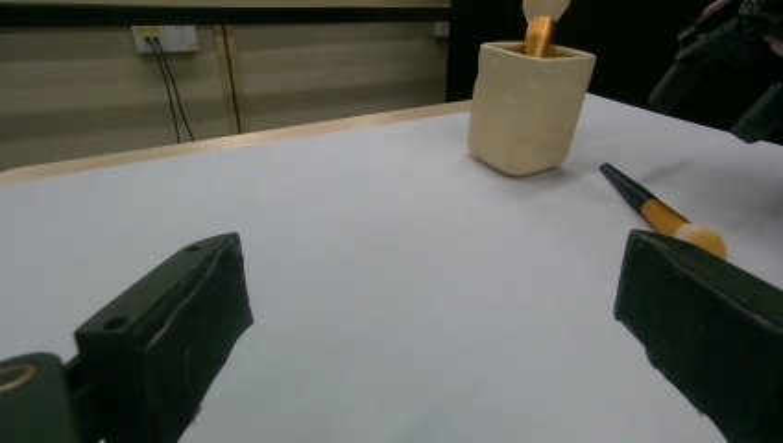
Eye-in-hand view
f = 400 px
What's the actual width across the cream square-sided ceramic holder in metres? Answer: Just about 0.095 m.
